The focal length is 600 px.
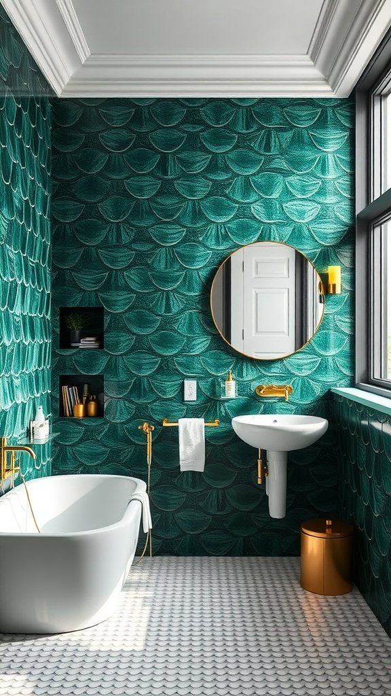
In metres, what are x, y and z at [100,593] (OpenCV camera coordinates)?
(-0.40, 1.04, 2.53)

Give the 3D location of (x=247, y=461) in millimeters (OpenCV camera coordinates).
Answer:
(319, 699, 3684)

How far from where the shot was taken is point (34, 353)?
11.0 ft

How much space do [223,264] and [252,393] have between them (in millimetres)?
813

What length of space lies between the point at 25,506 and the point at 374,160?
2792mm

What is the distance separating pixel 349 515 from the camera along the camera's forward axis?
335 centimetres

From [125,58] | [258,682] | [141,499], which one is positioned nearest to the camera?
[258,682]

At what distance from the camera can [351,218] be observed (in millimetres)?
3703

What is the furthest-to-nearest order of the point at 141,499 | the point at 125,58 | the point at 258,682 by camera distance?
the point at 125,58
the point at 141,499
the point at 258,682

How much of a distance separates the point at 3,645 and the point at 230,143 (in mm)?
2952

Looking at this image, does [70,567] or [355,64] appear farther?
[355,64]

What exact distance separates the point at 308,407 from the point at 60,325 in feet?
5.35

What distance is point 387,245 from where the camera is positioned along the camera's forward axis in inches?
135

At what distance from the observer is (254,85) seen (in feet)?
11.9

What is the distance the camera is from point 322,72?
356cm

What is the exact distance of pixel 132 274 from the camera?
12.1ft

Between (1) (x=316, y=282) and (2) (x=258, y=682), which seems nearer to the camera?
(2) (x=258, y=682)

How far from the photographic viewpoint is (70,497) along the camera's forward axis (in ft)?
10.9

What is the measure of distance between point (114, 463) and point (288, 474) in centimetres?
107

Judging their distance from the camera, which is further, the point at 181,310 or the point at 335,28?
the point at 181,310

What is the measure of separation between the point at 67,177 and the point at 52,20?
2.93 ft

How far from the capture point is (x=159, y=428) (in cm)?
370

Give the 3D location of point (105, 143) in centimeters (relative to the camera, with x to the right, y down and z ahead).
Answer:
(-56, -126, 370)
